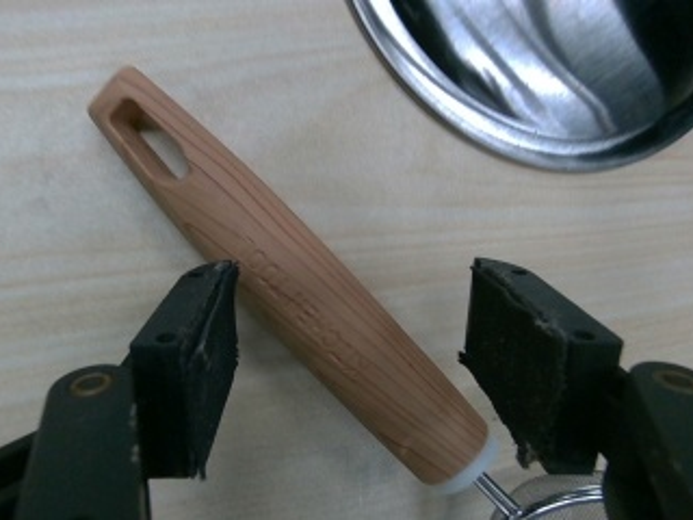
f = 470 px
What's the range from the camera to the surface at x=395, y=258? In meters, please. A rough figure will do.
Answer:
0.15 meters
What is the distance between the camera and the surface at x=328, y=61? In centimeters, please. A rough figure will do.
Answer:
14 centimeters
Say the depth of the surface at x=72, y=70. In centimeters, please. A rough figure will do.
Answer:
12 centimeters
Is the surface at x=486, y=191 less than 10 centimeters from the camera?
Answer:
no
